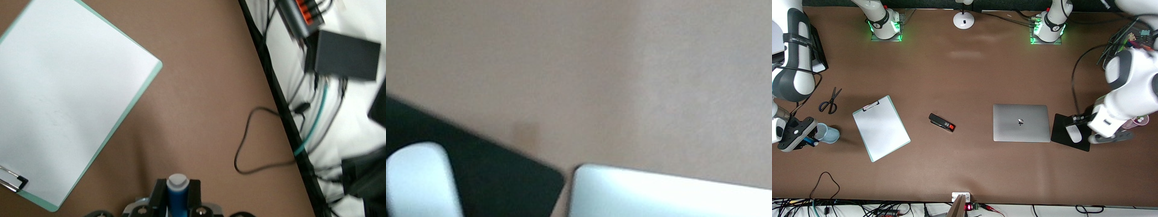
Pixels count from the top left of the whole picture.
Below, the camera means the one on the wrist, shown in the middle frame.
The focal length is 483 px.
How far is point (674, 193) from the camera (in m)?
0.45
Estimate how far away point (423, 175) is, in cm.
42.4
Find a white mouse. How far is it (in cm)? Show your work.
Position in the image: (425, 203)
Endpoints: (388, 215), (458, 197)
Size in pixels = sqrt((458 - 388)^2 + (215 - 197)^2) = 72 px
Real size: about 6.3 cm
Distance = focal length * real size / size in pixels = 483 * 6.3 / 72 = 42.3 cm
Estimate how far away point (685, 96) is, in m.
0.44
